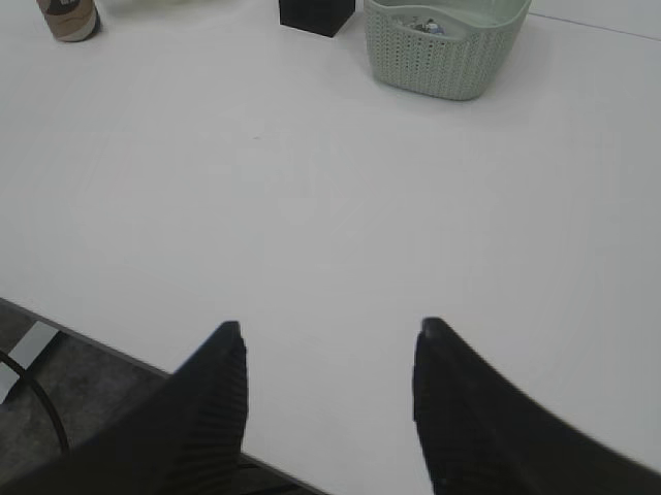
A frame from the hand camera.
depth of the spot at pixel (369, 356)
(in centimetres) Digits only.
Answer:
35.4
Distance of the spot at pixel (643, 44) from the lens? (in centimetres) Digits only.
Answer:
58.6
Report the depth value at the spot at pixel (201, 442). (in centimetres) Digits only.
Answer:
8.3
